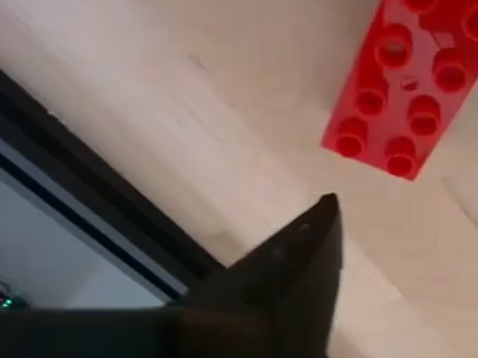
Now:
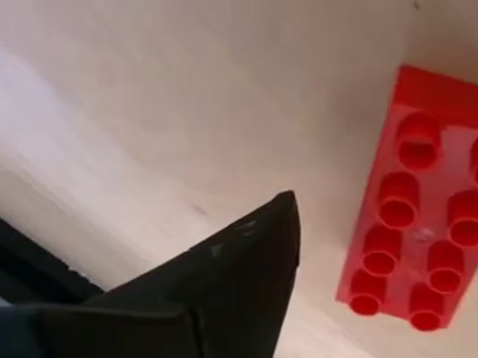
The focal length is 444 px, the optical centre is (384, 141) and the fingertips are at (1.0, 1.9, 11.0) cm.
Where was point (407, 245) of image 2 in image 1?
[394, 90]
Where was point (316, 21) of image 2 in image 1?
out of view
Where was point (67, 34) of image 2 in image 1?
out of view
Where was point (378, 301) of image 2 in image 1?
[361, 142]
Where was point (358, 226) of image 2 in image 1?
[350, 78]
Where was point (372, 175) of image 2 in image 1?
[370, 30]
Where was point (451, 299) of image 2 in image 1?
[425, 146]
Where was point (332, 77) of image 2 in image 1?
out of view
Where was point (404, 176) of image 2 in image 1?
[403, 23]
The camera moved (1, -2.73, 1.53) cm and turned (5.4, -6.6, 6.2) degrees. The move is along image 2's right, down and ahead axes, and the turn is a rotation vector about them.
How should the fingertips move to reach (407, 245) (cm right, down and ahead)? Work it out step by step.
Match in image 1: (394, 90)
Lens distortion: small
Corrected for the turn = (394, 90) rotated by (-5.4, 6.6, -6.2) degrees = (442, 128)
Parallax in y = 128 - 245 = -117 px
Pixels from centre = 128 - 141 = -13 px
Depth = (focal length × move down - pixels from centre × move ahead) / parallax = (444 × (-2.73) - (-13) × 1.53) / (-117) = (-1212.12 - (-19.89)) / (-117) = -1192.23 / (-117) = 10.2 cm
Right of the camera = (x - centre x) × depth / focal length = (407 - 384) × 10.2 / 444 = 0.5 cm
Down from the camera = (y - centre y) × depth / focal length = (245 - 141) × 10.2 / 444 = 2.4 cm
From the fingertips = (right, down, depth) - fingertips = (0.5, 2.4, 10.2) - (1.0, 1.9, 11.0) = (-0.5, 0.5, -0.8) cm
Between the fingers? yes
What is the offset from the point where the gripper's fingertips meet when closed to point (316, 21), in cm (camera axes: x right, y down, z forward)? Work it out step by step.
Match in image 1: out of view, so can't triangulate
Depth ≈ 9.9 cm
Right of the camera = (x - centre x) × depth / focal length = (316 - 384) × 9.9 / 444 = -1.5 cm
Down from the camera = (y - centre y) × depth / focal length = (21 - 141) × 9.9 / 444 = -2.7 cm
From the fingertips = (right, down, depth) - fingertips = (-1.5, -2.7, 9.9) - (1.0, 1.9, 11.0) = (-2.5, -4.6, -1.1) cm
Between the fingers? no
